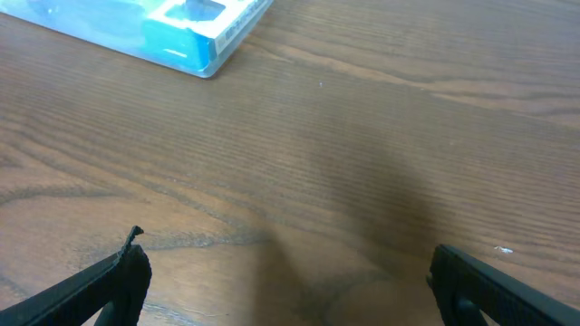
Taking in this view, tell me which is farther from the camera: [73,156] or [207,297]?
[73,156]

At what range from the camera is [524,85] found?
11.65 inches

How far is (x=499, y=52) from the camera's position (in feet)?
1.061

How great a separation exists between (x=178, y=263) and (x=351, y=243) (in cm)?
11.3

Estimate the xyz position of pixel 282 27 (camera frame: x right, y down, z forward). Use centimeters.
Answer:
(-0.6, -15.0, 32.7)

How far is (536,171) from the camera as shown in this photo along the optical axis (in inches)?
9.39

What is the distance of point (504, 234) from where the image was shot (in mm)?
207

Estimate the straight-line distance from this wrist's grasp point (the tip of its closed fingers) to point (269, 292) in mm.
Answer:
96

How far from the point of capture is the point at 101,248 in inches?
7.41

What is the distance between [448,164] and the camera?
0.238 metres

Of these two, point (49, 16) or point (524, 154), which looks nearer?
point (524, 154)

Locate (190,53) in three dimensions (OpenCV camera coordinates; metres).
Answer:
(-0.089, -0.100, 0.270)

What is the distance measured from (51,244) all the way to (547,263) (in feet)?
1.081

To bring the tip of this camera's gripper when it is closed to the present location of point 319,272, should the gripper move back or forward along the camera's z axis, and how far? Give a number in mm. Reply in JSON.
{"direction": "forward", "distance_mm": 93}

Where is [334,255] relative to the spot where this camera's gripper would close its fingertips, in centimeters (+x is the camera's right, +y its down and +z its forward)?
(3.1, 2.7, 9.9)

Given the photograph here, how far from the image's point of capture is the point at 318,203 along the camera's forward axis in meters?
0.213

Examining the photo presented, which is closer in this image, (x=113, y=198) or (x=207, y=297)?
(x=207, y=297)

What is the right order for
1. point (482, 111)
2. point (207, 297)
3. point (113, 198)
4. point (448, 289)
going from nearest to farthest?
point (448, 289), point (207, 297), point (113, 198), point (482, 111)

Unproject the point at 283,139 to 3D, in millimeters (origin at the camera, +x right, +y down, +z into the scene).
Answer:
(-3, -19, 243)

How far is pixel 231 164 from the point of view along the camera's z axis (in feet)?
0.746

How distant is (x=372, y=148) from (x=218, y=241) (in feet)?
0.461

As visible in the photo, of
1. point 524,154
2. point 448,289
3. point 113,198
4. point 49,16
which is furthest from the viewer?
point 49,16

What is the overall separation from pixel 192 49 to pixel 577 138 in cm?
35.6

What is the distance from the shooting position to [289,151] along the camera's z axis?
0.237 metres

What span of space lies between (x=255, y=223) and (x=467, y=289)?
0.473 feet

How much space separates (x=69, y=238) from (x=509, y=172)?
12.97 inches

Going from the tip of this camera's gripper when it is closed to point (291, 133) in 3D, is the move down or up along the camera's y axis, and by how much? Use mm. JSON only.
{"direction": "up", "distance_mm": 58}
